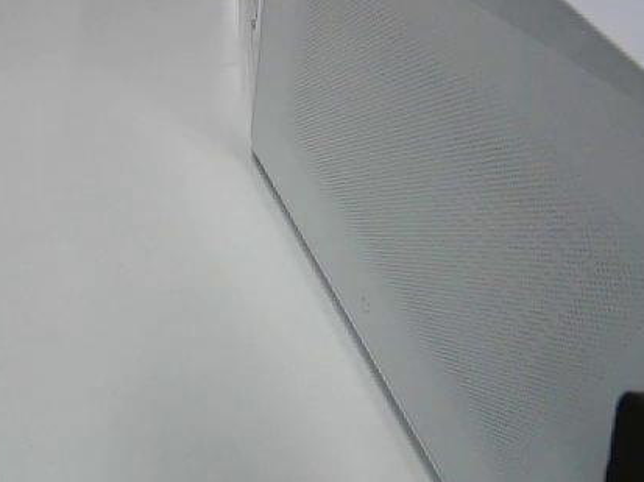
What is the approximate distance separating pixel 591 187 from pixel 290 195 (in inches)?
11.16

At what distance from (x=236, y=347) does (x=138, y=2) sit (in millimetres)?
380

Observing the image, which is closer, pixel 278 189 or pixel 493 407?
pixel 493 407

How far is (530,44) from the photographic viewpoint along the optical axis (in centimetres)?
25.7

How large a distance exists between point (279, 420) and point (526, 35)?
243 millimetres

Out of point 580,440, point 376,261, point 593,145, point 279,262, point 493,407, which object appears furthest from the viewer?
point 279,262

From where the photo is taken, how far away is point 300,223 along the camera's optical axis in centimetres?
50.7

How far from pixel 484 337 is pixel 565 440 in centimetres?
5.4

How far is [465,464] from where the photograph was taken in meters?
0.371

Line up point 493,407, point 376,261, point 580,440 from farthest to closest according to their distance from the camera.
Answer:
point 376,261
point 493,407
point 580,440

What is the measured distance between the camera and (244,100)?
1.988ft

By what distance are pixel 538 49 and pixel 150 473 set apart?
0.270 m

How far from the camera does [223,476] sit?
0.387 m

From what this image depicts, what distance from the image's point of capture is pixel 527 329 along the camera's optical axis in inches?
11.63

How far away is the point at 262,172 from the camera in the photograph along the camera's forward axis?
54.9 centimetres

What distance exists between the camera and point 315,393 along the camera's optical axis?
427 millimetres

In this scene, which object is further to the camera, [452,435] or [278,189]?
[278,189]

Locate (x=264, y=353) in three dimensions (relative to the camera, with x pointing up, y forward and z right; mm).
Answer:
(-65, 442, -33)

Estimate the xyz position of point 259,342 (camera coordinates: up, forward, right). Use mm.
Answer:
(-59, 447, -36)

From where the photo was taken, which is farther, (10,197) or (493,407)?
(10,197)

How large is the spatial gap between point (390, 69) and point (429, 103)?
0.110 feet

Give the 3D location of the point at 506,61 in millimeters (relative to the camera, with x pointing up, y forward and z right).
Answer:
(62, 271, 64)

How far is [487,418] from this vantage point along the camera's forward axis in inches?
13.33
